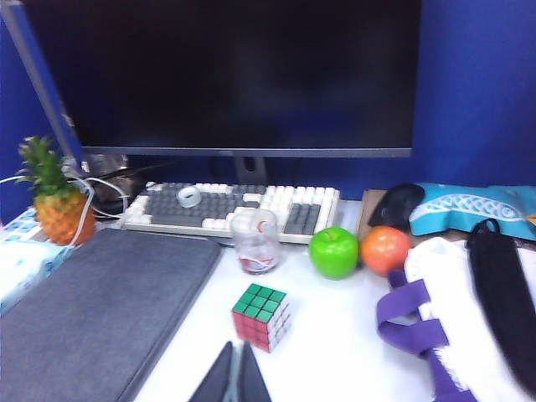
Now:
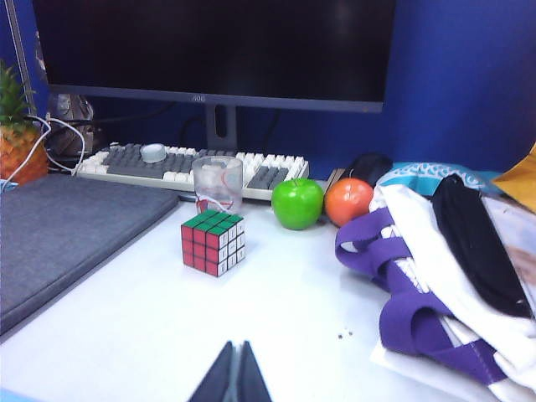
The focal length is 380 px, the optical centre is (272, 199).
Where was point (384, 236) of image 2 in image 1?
[423, 318]
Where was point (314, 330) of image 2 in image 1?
out of view
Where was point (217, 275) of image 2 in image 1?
[268, 351]
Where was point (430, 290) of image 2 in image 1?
[468, 388]
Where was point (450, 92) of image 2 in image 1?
[481, 112]
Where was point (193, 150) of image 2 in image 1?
[225, 186]
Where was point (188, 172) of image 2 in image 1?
[224, 218]
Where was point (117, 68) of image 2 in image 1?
[144, 129]
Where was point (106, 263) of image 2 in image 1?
[170, 342]
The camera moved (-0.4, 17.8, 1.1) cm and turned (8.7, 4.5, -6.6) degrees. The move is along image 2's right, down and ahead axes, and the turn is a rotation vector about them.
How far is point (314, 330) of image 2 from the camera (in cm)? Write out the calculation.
In image 1: out of view, so can't triangulate
Depth ~ 37.1 cm
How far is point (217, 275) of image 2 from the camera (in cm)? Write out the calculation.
In image 1: (268, 351)
Lens distortion: small
Corrected for the turn = (268, 351) rotated by (-8.7, -4.5, 6.6) degrees = (214, 420)
Shift in y = 420 - 275 = 145 px
Pixels from centre = 420 - 199 = 221 px
Depth = (focal length * move down - pixels from centre * move ahead) / shift = (380 * 17.8 - 221 * 1.1) / 145 = (6764 - 243.1) / 145 = 6520.9 / 145 = 45.0 cm
